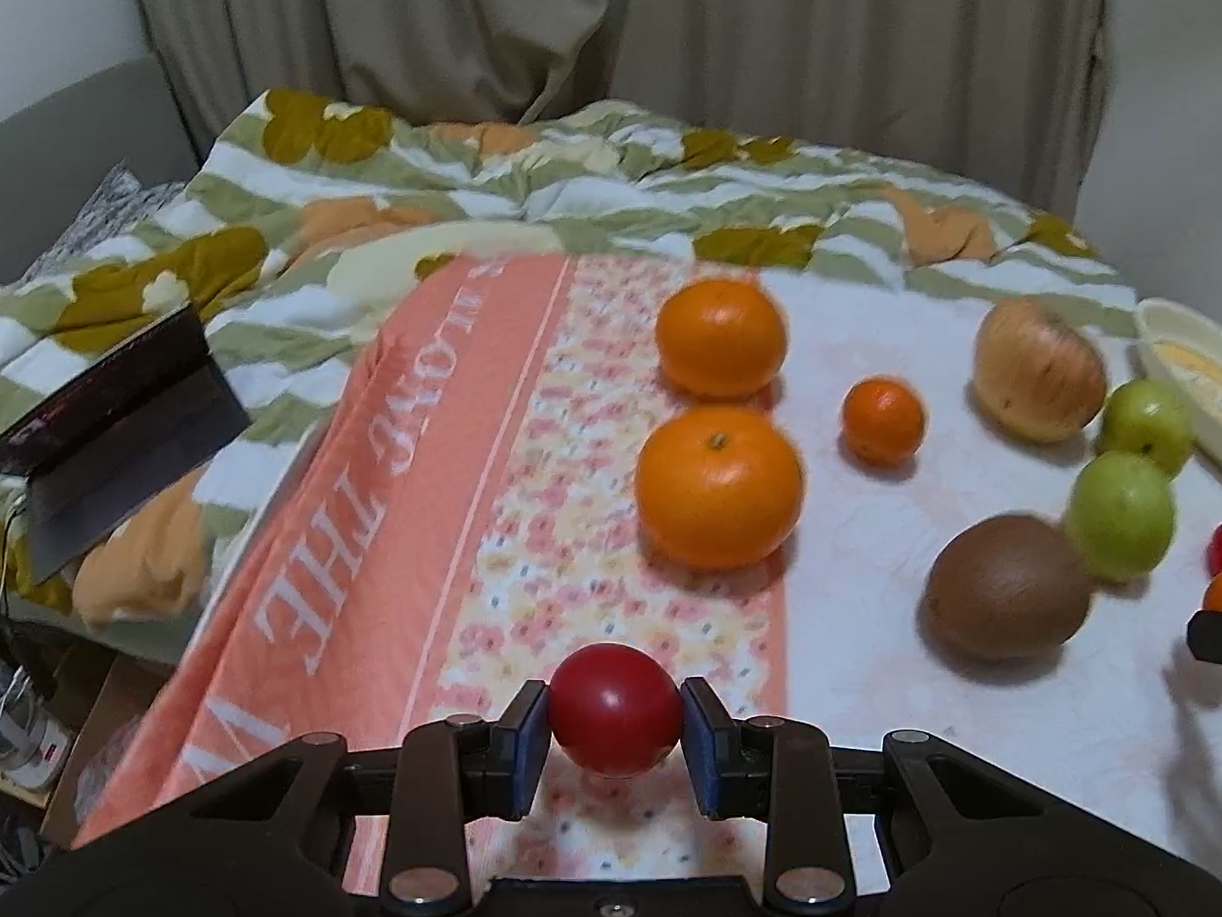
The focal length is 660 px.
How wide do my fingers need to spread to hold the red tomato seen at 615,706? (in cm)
3.0 cm
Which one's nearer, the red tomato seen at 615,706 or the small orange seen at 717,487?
the red tomato
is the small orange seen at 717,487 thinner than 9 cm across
yep
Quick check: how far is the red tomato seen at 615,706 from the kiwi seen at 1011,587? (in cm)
13.5 cm
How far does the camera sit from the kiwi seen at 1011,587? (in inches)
7.2 in
